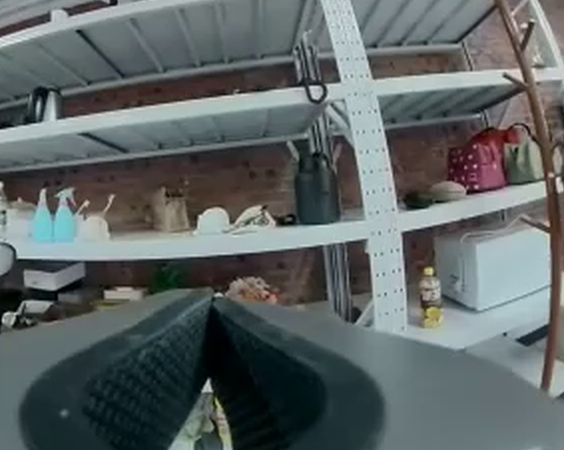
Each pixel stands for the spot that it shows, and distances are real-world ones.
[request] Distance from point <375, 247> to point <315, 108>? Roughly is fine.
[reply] 51 cm
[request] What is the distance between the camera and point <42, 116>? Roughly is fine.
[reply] 91 cm
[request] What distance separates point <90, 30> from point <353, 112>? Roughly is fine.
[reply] 105 cm
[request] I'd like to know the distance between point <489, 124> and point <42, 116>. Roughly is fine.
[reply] 224 cm
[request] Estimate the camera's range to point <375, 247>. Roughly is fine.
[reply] 91 cm
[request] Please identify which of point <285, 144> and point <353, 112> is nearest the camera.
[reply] Point <353, 112>
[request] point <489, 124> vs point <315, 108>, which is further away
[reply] Point <489, 124>
